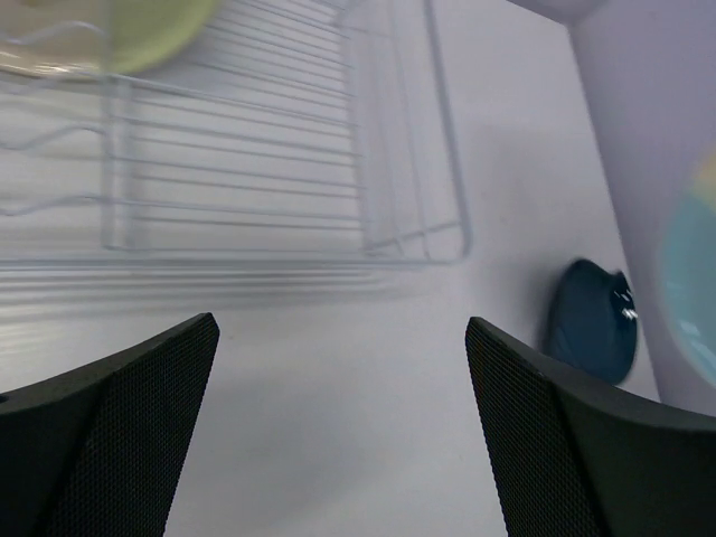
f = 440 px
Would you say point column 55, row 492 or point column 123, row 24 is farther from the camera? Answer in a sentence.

Point column 123, row 24 is farther.

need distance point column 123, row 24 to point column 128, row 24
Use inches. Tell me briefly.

Approximately 0.1 inches.

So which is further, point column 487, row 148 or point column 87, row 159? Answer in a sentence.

Point column 487, row 148 lies farther out.

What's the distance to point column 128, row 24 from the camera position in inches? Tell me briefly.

10.5 inches from the camera.

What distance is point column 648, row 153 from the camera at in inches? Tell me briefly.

Looks like 25.5 inches.

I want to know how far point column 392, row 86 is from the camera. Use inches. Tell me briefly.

Depth: 18.0 inches.

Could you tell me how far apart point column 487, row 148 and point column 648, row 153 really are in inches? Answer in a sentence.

It's about 12.2 inches.

